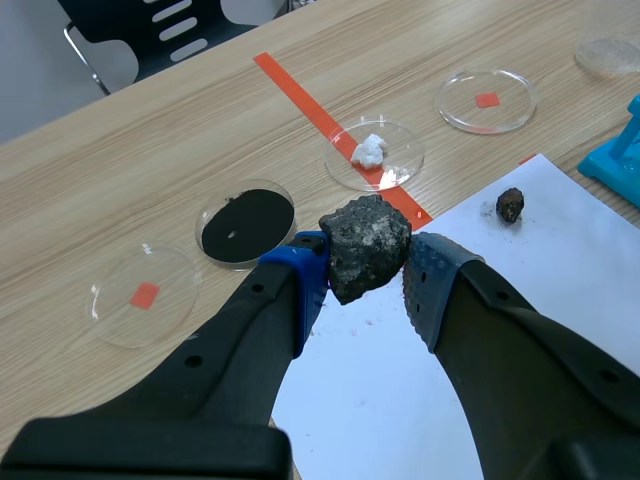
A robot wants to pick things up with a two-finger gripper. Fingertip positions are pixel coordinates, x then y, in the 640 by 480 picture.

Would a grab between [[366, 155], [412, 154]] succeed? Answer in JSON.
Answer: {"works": false, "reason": "finger_hits_object"}

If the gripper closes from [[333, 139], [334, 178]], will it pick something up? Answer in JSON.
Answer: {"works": false, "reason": "misses"}

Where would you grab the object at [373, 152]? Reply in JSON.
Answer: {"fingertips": [[341, 140], [409, 166]]}

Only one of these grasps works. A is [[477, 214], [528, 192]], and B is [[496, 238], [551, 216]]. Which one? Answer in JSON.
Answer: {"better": "A", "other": "misses"}

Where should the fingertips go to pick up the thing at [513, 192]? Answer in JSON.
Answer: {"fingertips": [[482, 201], [534, 217]]}

